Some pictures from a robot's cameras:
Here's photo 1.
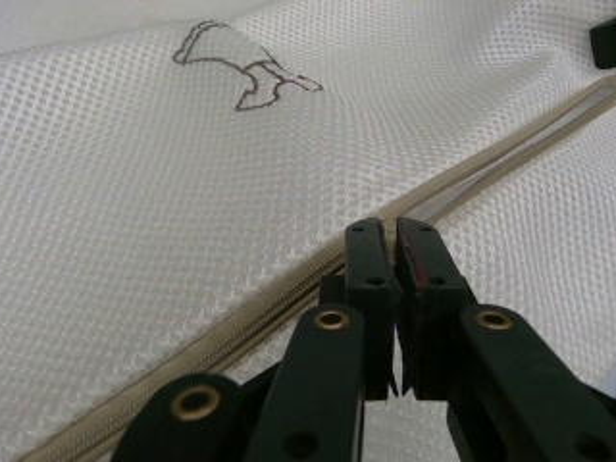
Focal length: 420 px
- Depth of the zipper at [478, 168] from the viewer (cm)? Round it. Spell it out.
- seventeen centimetres
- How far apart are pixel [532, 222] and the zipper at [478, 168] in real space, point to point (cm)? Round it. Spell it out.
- three centimetres
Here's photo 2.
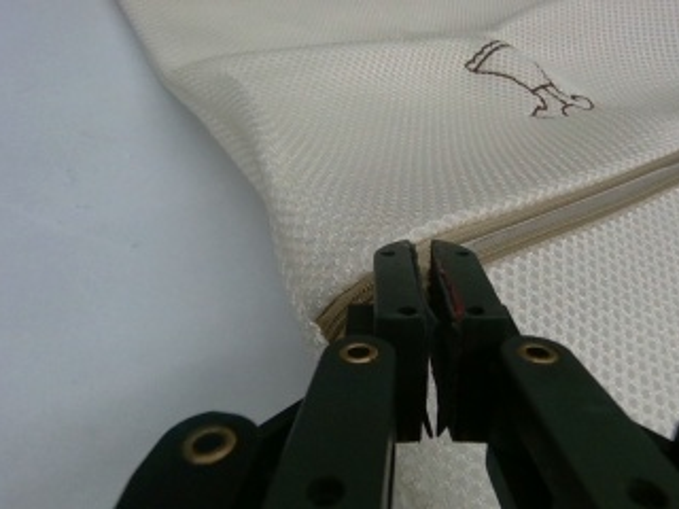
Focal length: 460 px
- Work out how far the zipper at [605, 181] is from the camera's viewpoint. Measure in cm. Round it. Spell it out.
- nineteen centimetres
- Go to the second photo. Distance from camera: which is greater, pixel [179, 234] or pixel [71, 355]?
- pixel [179, 234]
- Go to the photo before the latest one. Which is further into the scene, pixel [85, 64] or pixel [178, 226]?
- pixel [85, 64]
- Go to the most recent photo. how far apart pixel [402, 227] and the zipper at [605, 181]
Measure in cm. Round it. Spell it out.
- ten centimetres
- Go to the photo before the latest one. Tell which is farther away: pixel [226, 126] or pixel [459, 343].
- pixel [226, 126]
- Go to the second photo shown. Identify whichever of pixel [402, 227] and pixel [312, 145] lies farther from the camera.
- pixel [312, 145]
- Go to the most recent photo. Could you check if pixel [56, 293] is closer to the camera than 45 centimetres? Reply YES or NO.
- YES
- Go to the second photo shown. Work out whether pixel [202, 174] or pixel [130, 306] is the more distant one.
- pixel [202, 174]
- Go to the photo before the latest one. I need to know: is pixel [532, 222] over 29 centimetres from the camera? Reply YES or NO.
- NO
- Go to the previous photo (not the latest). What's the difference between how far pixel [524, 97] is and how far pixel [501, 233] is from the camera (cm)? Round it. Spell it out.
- three centimetres
